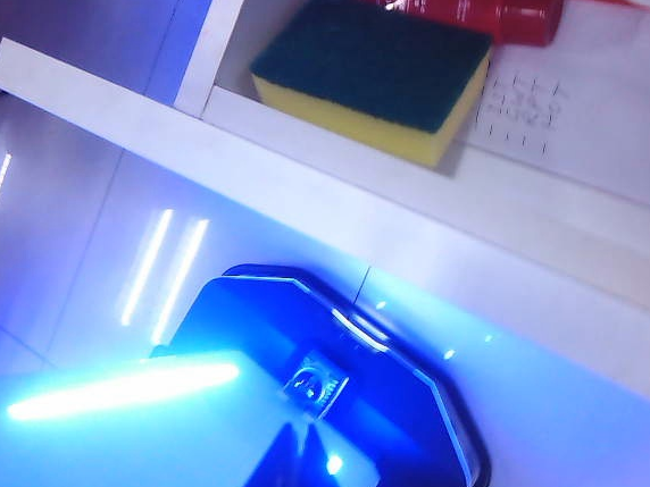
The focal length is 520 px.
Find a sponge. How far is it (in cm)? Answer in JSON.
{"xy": [386, 78], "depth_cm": 24.5}
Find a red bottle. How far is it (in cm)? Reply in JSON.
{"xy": [507, 5], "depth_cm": 24.9}
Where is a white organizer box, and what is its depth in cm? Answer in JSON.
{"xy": [548, 236], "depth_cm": 22.0}
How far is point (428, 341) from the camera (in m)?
0.89
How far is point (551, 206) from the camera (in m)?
0.26
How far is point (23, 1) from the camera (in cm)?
124.7
